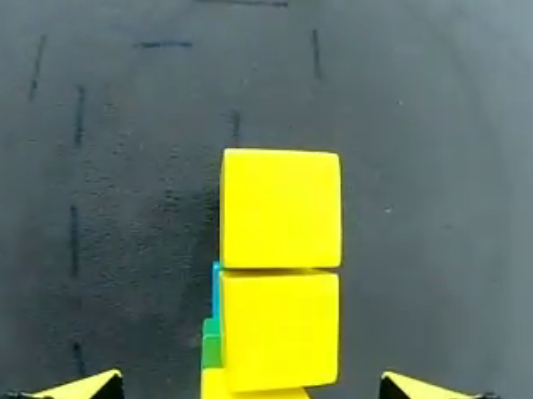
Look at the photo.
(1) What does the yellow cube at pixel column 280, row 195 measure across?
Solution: roughly 3.1 centimetres
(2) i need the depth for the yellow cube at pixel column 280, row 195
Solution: Around 9.0 centimetres.
